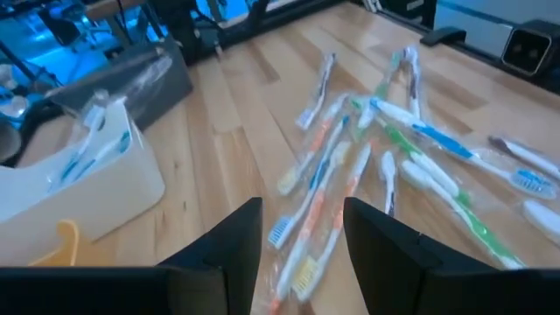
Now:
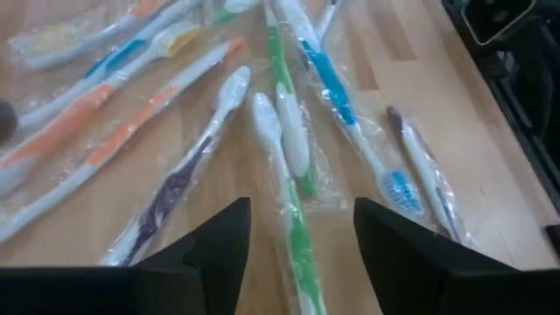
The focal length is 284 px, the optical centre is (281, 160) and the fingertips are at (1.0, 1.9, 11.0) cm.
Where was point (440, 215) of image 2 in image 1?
out of view
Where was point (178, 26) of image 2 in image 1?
[340, 146]
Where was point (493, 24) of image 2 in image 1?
[532, 59]
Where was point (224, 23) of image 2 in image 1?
[362, 135]
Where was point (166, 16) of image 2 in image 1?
[330, 144]
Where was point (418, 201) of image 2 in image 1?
[549, 182]
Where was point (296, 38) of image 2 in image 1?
[407, 125]
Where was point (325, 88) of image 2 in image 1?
[440, 143]
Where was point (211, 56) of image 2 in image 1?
[364, 154]
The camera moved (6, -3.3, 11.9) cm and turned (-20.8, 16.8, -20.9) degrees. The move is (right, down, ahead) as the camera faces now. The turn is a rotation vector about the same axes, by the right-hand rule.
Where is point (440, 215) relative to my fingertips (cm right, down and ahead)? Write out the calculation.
Same point in image 1: out of view, so can't triangulate
Estimated depth ≈ 16.0 cm
Right of the camera = (x - centre x) · depth / focal length = (440 - 281) · 16.0 / 284 = 9.0 cm
Down from the camera = (y - centre y) · depth / focal length = (215 - 160) · 16.0 / 284 = 3.1 cm
Offset = (right, down, depth) - fingertips = (9.0, 3.1, 16.0) - (1.0, 1.9, 11.0) = (8.0, 1.2, 5.0) cm
Between the fingers? no
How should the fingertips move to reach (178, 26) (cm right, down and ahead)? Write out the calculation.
Same point in image 1: (340, 146)
Lens distortion: small
Without the rotation = (340, 146) rotated by (20.8, -16.8, 20.9) degrees = (279, 48)
Shift in x = 279 - 178 = 101 px
Pixels from centre = 279 - 281 = -2 px
Depth = (focal length · move right - pixels from centre · move ahead) / shift = (284 · 6 - (-2) · 11.9) / 101 = (1704 - (-23.8)) / 101 = 1727.8 / 101 = 17.1 cm
Right of the camera = (x - centre x) · depth / focal length = (178 - 281) · 17.1 / 284 = -6.2 cm
Down from the camera = (y - centre y) · depth / focal length = (26 - 160) · 17.1 / 284 = -8.1 cm
Offset = (right, down, depth) - fingertips = (-6.2, -8.1, 17.1) - (1.0, 1.9, 11.0) = (-7.2, -10.0, 6.1) cm
Between the fingers? no
